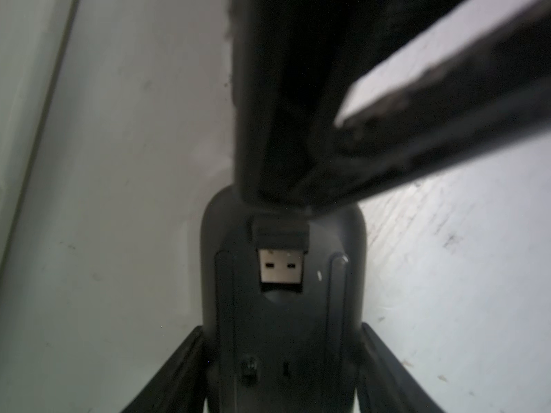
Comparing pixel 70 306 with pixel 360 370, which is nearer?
pixel 360 370

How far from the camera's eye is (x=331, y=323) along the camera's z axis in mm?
71

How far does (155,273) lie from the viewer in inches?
3.92

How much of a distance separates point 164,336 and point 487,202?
0.453 feet

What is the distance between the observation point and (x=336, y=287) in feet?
0.23

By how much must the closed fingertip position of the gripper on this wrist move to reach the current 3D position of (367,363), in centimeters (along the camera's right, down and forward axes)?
(2.5, -0.4, -2.4)

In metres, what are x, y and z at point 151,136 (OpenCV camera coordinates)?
(-0.046, -0.025, 0.089)

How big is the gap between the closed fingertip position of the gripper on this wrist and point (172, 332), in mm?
50

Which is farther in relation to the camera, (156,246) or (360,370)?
(156,246)

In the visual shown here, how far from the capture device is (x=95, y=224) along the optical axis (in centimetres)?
9.8

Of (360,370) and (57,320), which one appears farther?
(57,320)

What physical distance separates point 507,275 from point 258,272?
93 mm

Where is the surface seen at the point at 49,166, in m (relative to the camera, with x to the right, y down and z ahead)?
(-0.088, -0.015, 0.093)

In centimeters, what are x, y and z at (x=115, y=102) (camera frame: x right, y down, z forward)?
(-5.8, -3.6, 8.7)

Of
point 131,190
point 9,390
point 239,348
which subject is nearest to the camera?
point 239,348

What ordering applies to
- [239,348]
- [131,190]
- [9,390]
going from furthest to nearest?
1. [9,390]
2. [131,190]
3. [239,348]

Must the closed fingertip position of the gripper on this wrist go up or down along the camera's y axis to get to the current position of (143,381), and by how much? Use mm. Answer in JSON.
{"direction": "down", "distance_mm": 27}

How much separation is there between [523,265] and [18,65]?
194 mm

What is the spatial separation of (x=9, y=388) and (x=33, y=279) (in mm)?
61

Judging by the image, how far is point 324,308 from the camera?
0.07 meters

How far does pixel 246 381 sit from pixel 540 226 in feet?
0.37

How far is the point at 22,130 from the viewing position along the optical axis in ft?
0.29

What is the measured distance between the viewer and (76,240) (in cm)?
10.0

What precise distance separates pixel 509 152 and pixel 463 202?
21mm

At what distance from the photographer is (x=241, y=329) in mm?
73

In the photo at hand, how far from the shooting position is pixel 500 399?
0.09 metres

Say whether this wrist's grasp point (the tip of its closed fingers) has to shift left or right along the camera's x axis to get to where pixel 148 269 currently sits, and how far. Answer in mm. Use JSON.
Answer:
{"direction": "left", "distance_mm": 57}
